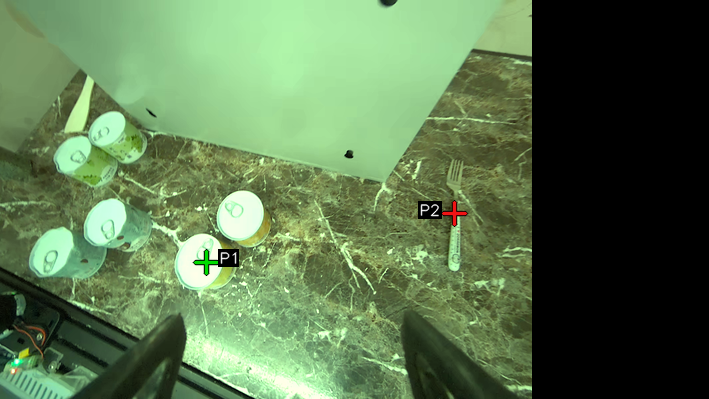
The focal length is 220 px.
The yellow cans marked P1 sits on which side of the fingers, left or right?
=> Left.
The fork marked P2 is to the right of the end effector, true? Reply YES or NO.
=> YES.
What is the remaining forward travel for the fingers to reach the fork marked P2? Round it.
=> 10 inches.
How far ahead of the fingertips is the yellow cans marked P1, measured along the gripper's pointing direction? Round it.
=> 8 inches.
